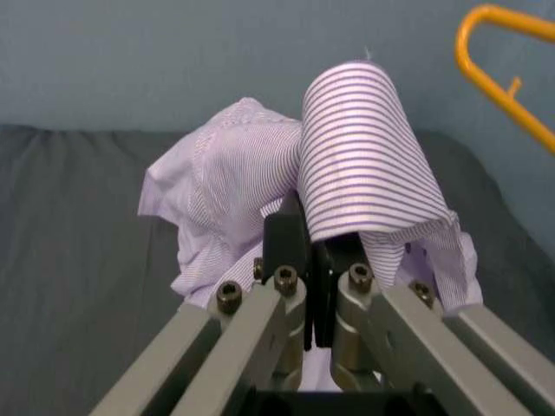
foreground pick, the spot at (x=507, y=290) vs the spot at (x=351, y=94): The spot at (x=351, y=94)
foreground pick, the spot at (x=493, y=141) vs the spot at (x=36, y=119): The spot at (x=36, y=119)
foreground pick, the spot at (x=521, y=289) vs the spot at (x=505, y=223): The spot at (x=521, y=289)
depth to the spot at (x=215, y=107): 58.3 cm
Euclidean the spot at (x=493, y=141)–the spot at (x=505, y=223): 14.6 cm
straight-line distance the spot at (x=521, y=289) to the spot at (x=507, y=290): 3.0 cm
